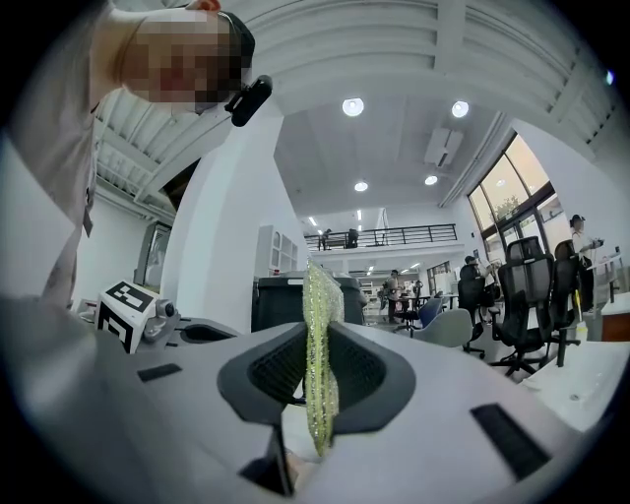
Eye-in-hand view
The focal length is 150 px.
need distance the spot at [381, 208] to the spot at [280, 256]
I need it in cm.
561.8 cm

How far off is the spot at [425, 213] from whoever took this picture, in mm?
5591 mm

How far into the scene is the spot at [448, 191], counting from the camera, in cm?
477.9 cm

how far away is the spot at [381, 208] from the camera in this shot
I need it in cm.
627.1 cm

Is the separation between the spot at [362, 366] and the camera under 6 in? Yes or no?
Yes

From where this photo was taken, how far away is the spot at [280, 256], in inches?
90.3 in

